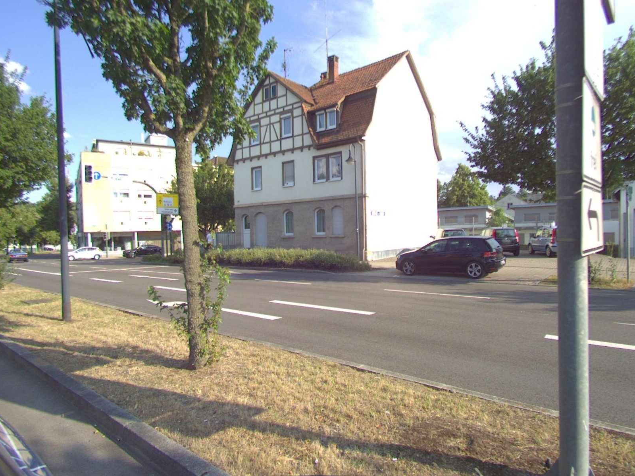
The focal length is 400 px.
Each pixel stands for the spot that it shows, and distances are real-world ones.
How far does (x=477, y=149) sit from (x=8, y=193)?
15439mm

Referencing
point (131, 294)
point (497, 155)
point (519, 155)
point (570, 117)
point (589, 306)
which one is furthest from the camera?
point (497, 155)

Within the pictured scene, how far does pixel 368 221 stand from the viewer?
21080 millimetres

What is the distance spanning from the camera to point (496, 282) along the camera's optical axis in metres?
13.4

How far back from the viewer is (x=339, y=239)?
72.4ft

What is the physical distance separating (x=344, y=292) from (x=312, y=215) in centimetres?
1202

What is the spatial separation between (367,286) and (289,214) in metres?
12.5

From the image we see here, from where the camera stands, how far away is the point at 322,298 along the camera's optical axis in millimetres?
10597

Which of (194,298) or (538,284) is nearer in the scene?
(194,298)

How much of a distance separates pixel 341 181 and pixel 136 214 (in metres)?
40.3

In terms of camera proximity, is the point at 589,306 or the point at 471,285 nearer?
the point at 589,306

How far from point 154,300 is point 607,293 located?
12174 millimetres

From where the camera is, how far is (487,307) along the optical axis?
340 inches

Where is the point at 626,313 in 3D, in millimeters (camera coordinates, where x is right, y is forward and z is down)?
(5958, 7590, 1424)

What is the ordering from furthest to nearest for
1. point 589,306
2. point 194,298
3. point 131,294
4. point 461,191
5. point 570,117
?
1. point 461,191
2. point 131,294
3. point 194,298
4. point 589,306
5. point 570,117

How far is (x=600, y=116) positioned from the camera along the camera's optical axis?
1.85 meters

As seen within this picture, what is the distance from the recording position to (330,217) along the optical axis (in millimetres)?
22595

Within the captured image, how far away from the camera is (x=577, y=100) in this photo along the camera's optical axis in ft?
6.36

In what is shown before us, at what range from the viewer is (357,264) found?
17.9 metres

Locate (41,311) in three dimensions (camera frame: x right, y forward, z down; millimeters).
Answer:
(-5833, 8413, 1513)

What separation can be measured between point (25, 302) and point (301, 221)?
15778mm

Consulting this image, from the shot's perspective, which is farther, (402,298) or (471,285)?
(471,285)

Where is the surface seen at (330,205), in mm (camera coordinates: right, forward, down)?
(742, 22472, -1793)
